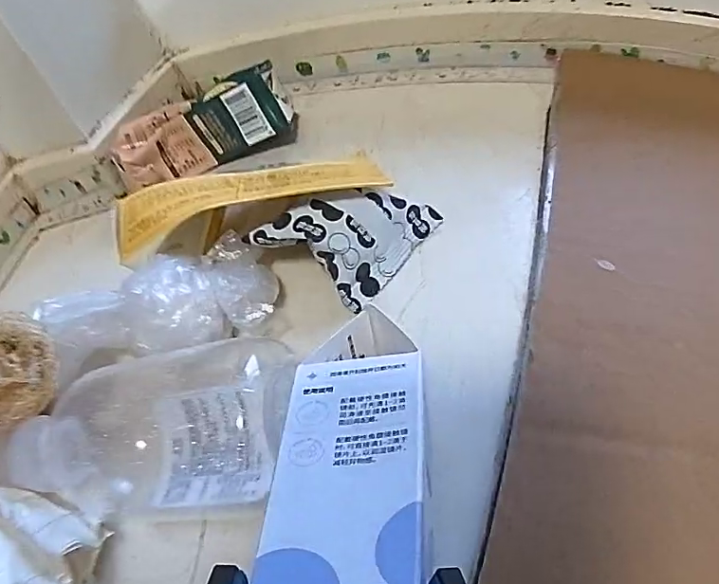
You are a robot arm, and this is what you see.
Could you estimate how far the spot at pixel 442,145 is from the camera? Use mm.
291 mm

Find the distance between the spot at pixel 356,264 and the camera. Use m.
0.225 m

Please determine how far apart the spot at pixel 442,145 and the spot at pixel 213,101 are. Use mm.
124 mm

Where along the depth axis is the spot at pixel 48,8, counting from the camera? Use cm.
30.2 cm

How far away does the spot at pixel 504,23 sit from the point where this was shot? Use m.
0.313 m

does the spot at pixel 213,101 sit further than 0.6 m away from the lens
no

